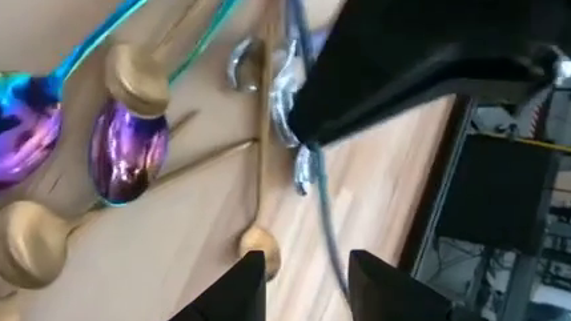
Query: How far is the surface at 506,233 from where the picture was taken in inches?
Result: 87.3
Query: how far away is the surface at 48,107 from the camera in this shot
I need it in inches.
Result: 7.1
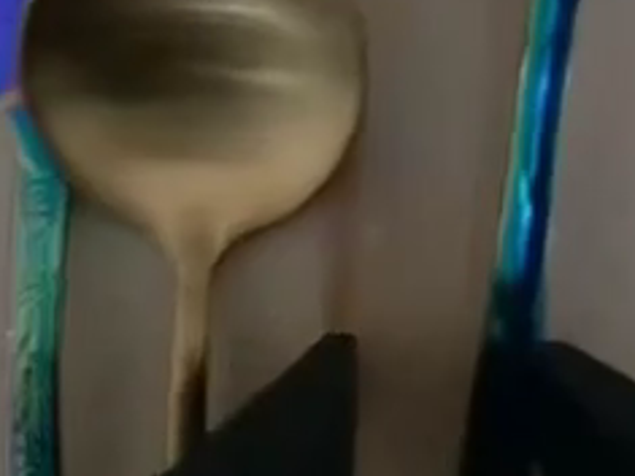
Query: How far is the surface at 336,266 from where the picture was taken in inches?
Result: 4.4
Query: how far away is the surface at 39,206 from the camera in this shot
I need it in inches.
Result: 4.4
